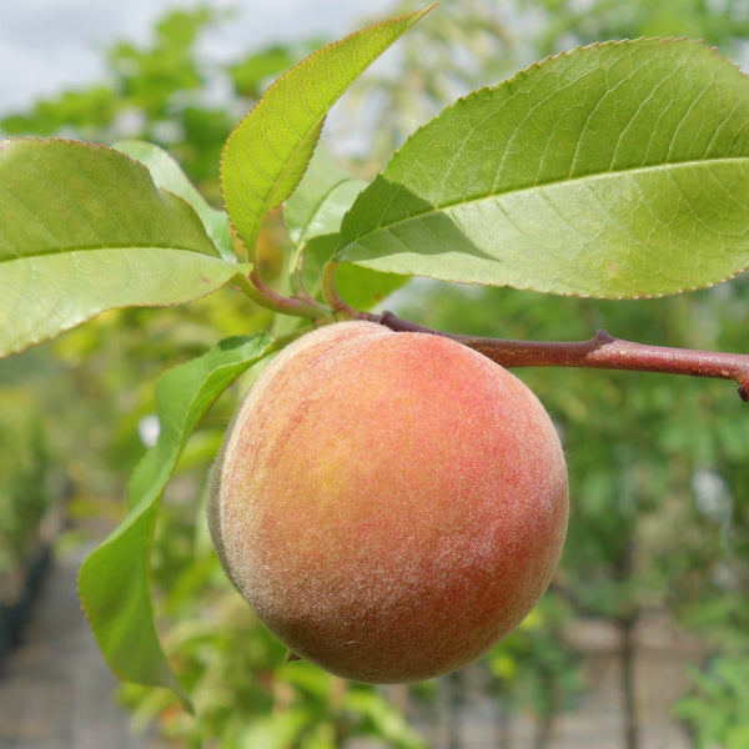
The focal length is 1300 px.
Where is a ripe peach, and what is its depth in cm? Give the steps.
Location: (388, 502)
Edge pixels: (266, 370), (508, 632)
Apparent size = √((508 - 266)² + (632 - 370)²) = 357 px
Actual size ≈ 6.7 cm
Distance from the camera = focal length × actual size / apparent size = 1300 × 6.7 / 357 = 24.4 cm
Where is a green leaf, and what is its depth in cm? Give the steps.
Location: (134, 537)
Edge pixels: (111, 667), (221, 342)
Apparent size = √((221 - 111)² + (667 - 342)²) = 343 px
Actual size ≈ 7.5 cm
Distance from the camera = focal length × actual size / apparent size = 1300 × 7.5 / 343 = 28.4 cm
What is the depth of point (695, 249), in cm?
26.1
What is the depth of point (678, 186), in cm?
25.8
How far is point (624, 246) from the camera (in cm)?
25.7
